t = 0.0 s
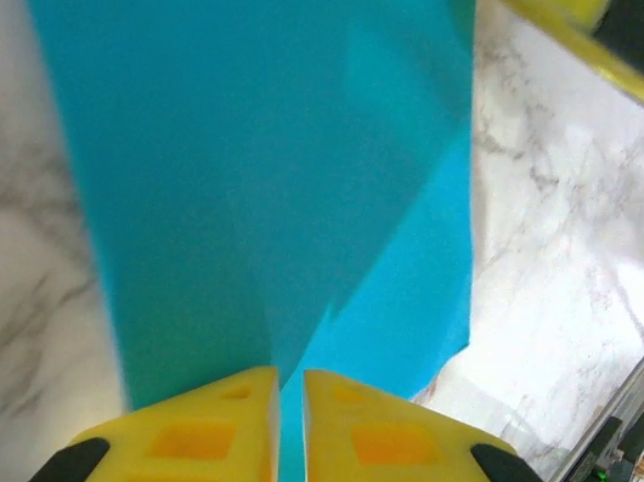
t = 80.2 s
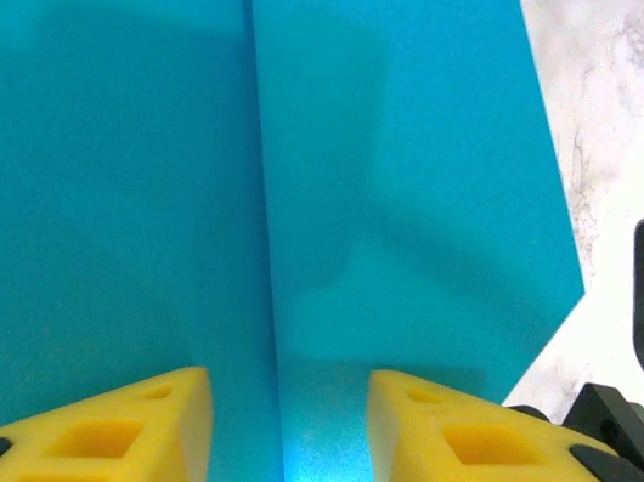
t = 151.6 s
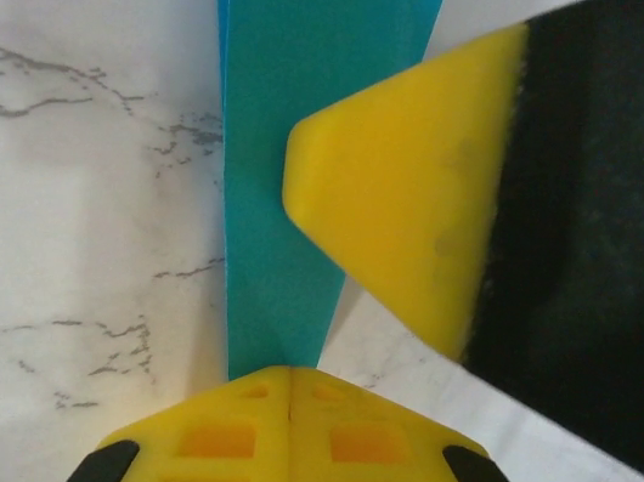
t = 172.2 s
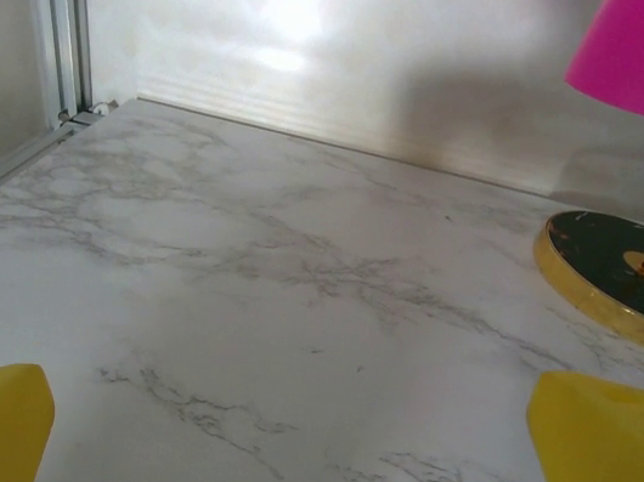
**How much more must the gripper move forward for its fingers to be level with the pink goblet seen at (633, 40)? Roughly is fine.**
19 cm.

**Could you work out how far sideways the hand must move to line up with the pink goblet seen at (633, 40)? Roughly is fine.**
Right 17 cm.

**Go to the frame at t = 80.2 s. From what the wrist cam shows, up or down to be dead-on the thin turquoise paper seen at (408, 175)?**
Up.

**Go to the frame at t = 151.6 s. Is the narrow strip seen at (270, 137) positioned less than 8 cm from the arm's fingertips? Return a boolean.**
True

